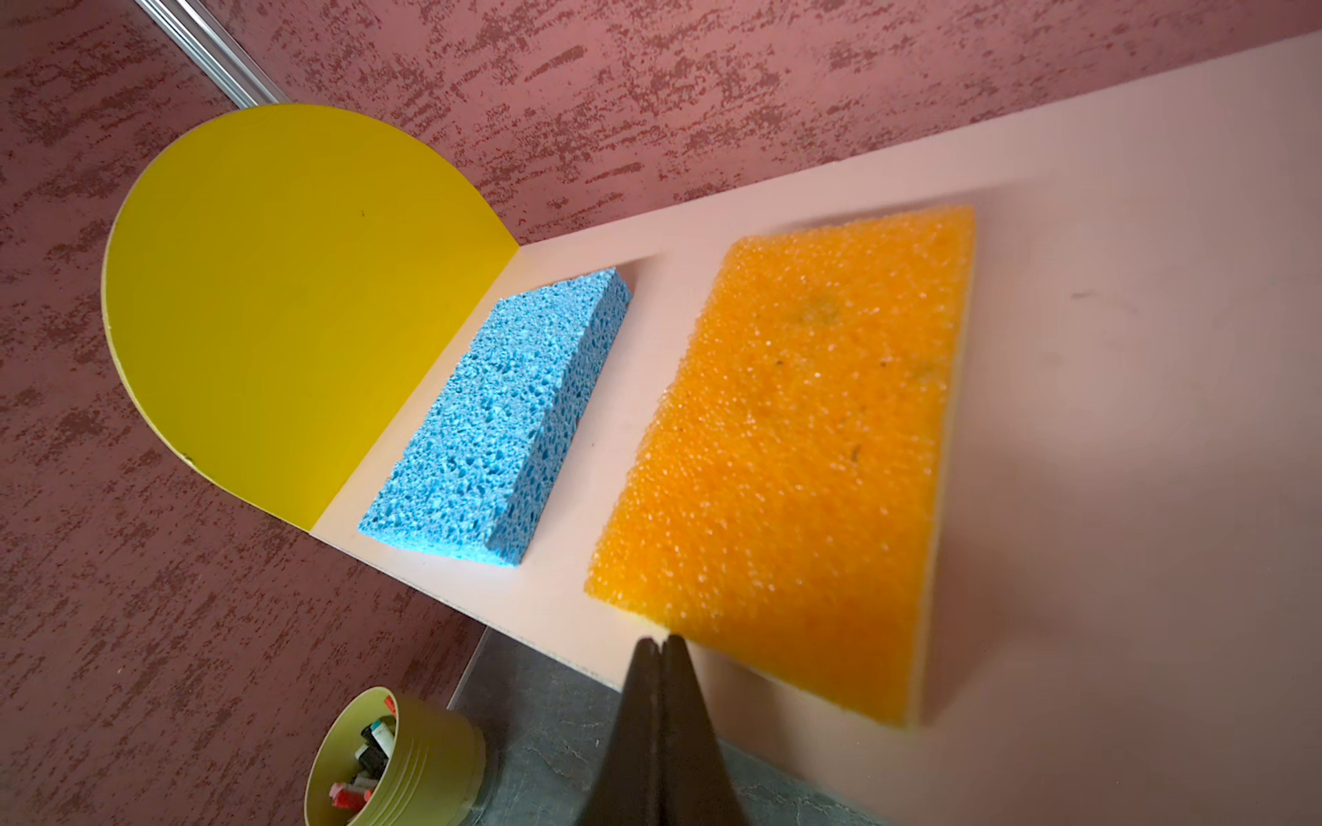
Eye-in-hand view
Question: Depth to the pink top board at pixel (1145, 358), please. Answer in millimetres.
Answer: Maybe 98 millimetres.

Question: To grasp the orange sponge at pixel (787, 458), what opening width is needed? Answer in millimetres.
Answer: It's about 67 millimetres across.

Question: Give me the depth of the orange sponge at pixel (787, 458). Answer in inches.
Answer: Approximately 4.0 inches.

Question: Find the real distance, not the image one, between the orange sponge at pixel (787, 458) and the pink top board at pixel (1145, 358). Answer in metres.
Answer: About 0.077 metres apart.

